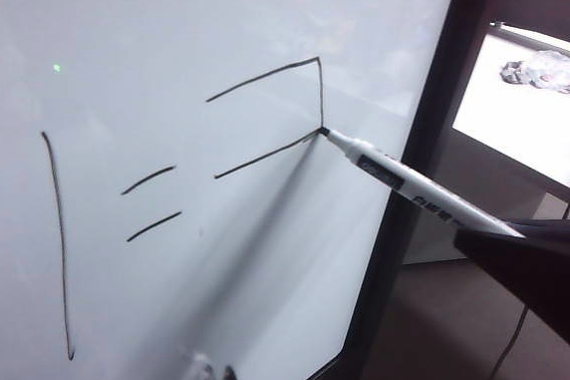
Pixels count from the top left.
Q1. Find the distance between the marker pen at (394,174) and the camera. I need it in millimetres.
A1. about 252 mm

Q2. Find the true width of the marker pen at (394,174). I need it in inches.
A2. about 0.6 in

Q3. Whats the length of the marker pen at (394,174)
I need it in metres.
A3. about 0.112 m

